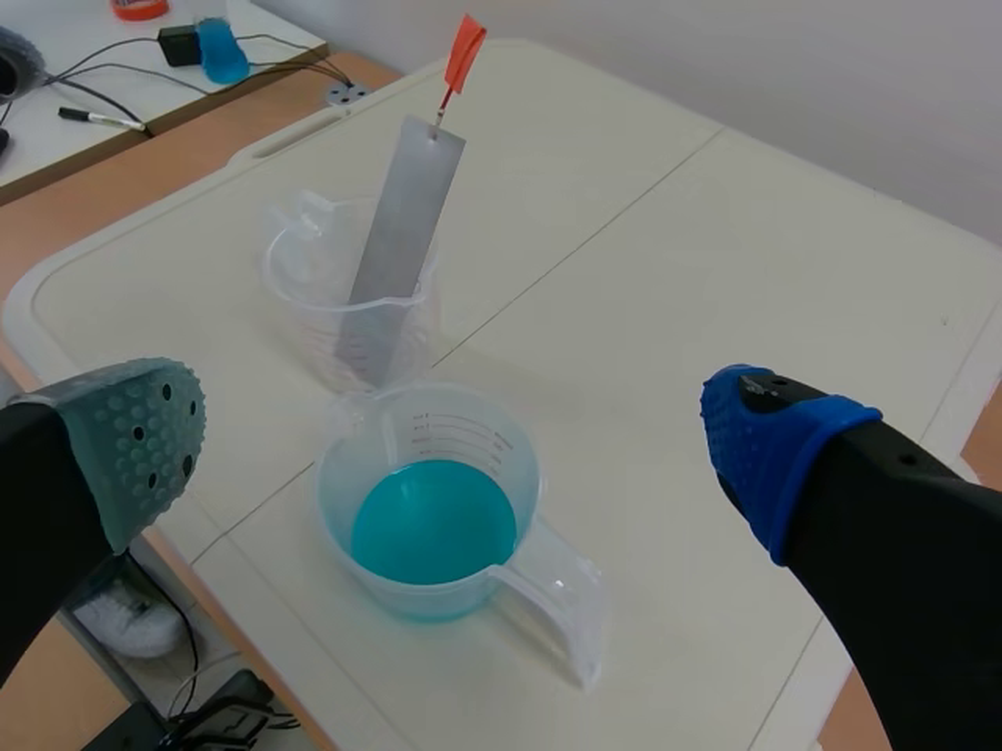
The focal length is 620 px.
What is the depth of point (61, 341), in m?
0.388
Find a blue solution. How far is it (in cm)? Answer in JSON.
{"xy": [224, 61], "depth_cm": 96.7}
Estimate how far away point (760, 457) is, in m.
0.098
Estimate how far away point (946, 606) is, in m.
0.067
